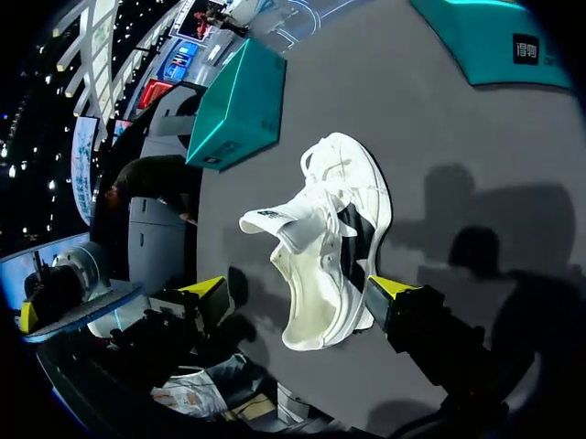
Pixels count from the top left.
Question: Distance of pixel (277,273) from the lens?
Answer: About 15.5 inches.

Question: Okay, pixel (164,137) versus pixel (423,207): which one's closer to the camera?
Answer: Pixel (423,207) sits closer.

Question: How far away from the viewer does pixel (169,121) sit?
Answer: Around 23.9 inches.

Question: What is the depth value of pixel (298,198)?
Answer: It's about 8.2 inches away.

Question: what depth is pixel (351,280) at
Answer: Its depth is about 7.5 inches.

